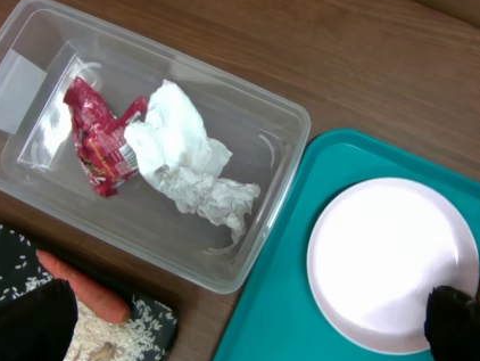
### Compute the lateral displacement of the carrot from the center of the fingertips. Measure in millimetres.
Left 161 mm

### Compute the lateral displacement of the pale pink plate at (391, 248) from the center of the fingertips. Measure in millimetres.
Right 158 mm

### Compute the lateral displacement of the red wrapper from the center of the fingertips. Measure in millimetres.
Left 163 mm

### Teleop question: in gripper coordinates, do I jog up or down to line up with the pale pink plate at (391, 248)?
Down

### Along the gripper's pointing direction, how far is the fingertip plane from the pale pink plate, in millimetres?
267 mm

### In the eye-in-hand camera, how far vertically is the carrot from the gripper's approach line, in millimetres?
Down 231 mm

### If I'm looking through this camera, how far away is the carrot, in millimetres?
399 mm

